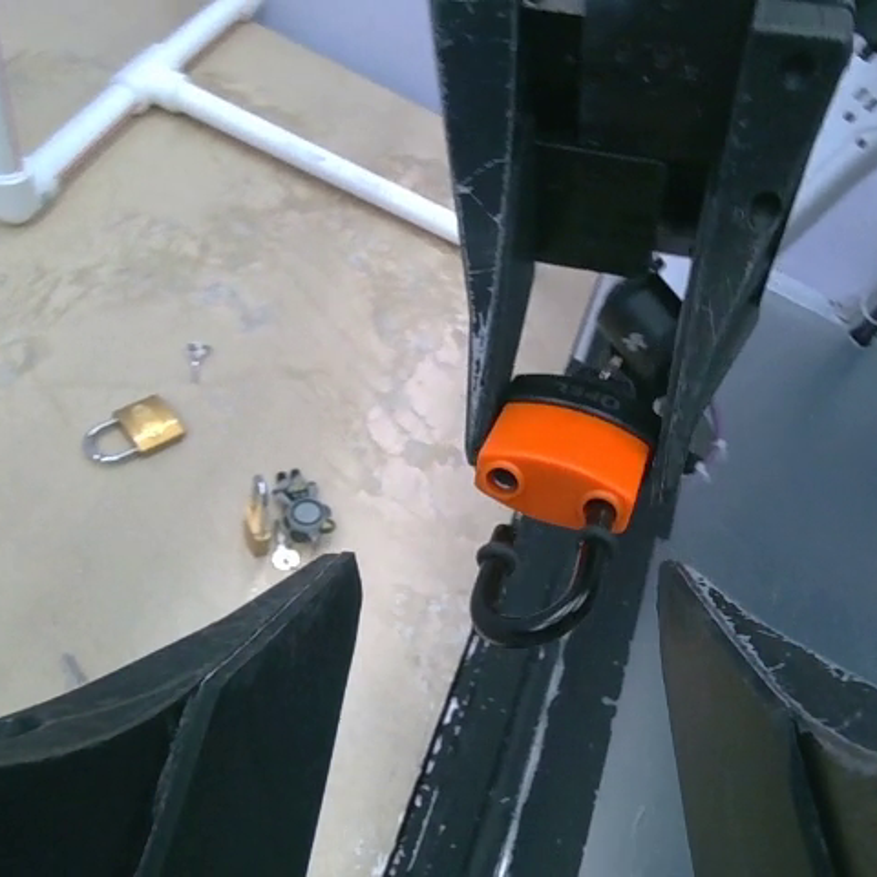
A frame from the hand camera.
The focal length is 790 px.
Input: Are my fingertips within 4 cm of the stubby orange-and-black plastic-cased padlock? Write 1 for yes and 0 for no.
Output: 0
